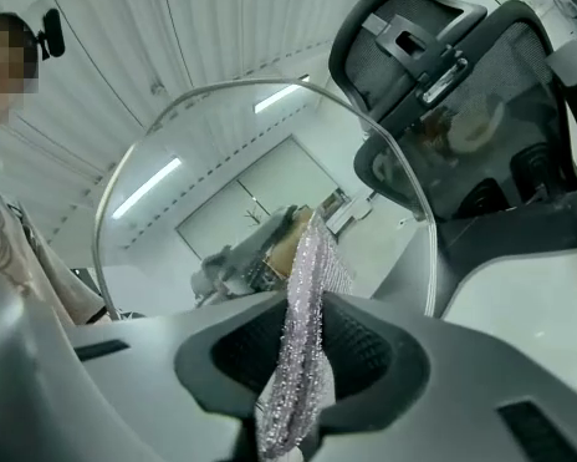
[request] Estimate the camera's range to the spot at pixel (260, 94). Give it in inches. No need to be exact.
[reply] 103 in
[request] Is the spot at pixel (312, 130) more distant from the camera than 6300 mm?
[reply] no
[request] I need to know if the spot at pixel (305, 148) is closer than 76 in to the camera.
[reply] no
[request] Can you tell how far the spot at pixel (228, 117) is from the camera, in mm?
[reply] 2682 mm
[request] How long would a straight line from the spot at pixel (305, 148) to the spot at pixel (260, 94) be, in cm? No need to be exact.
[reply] 180 cm
